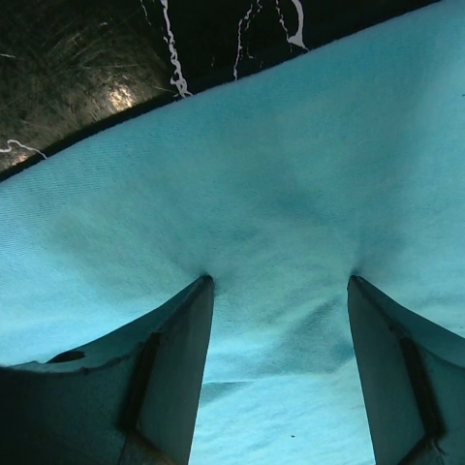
side shift to align with the turquoise cloth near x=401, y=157	3.8 cm right
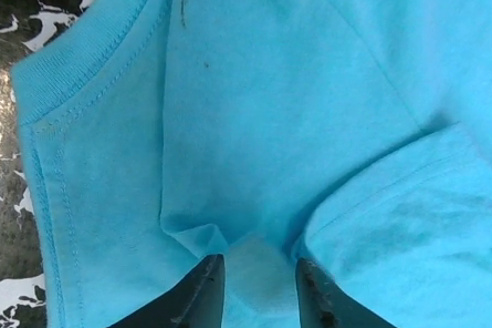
side shift to align with the turquoise cloth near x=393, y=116	5.7 cm right
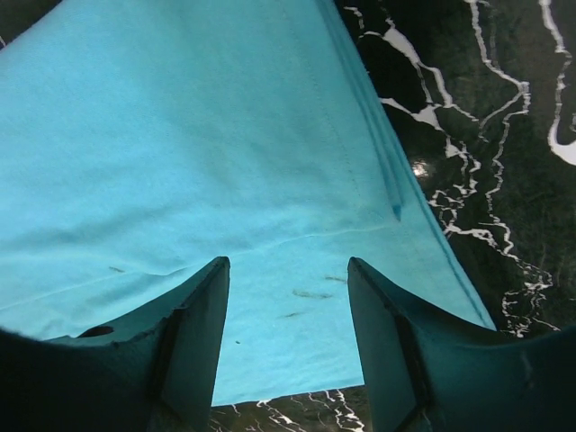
side shift to align with the turquoise cloth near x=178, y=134	5.1 cm left
